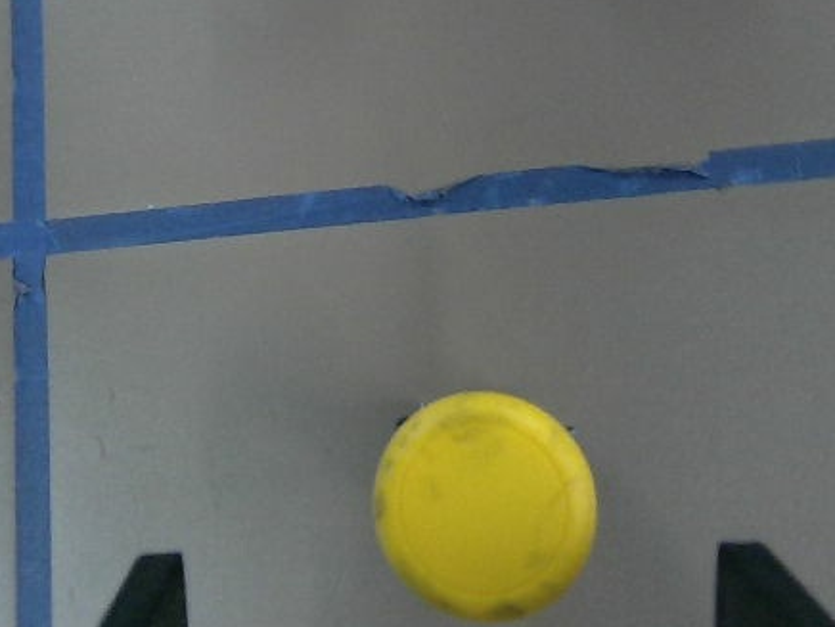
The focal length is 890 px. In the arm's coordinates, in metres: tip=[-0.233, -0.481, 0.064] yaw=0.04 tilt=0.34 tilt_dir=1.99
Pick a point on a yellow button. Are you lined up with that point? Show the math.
Yellow button: pixel (483, 499)
Where the gripper would land: (445, 572)
Offset right in the picture: about 0.008 m
Offset up in the picture: about 0.014 m
Picture right, in the arm's axes = (cos(yaw), sin(yaw)) = (cos(0.04), sin(0.04)) = (0.999, 0.040)
Picture up, in the arm's axes = (-sin(yaw), cos(yaw)) = (-0.040, 0.999)
Move = offset right * picture right + offset up * picture up = 0.008 * (0.999, 0.040) + 0.014 * (-0.040, 0.999) = (0.007, 0.014) m
Target = tip + move = (-0.233, -0.481) + (0.007, 0.014) = (-0.226, -0.467) m
Distance to move = sqrt(0.007^2 + 0.014^2) = 0.016 m
Lined up (within 0.02 m)? 0.016 < 0.02, so yes
